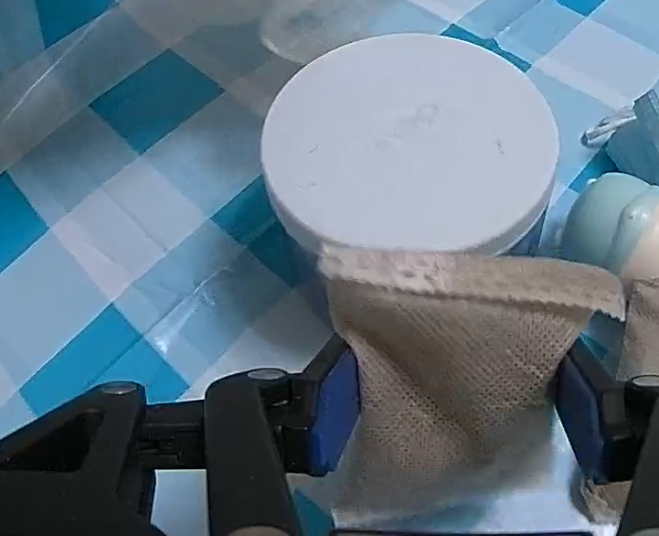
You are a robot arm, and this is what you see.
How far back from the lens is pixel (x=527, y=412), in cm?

13.6 cm

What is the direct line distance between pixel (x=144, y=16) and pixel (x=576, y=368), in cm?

33.3 cm

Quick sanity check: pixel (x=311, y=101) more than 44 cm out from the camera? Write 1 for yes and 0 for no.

0

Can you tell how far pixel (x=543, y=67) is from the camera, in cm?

31.8 cm

